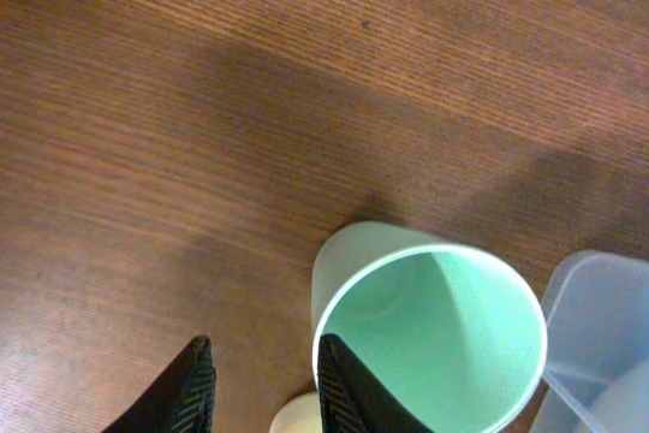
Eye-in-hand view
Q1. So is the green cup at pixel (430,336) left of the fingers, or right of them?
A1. right

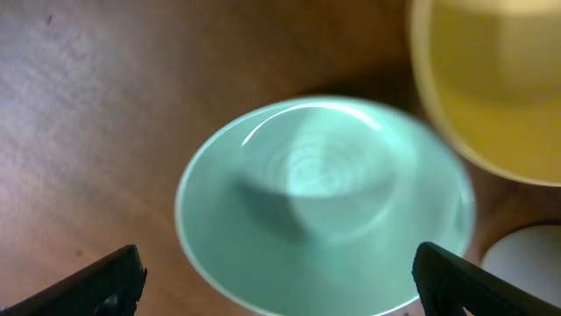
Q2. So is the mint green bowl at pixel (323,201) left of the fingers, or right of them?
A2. right

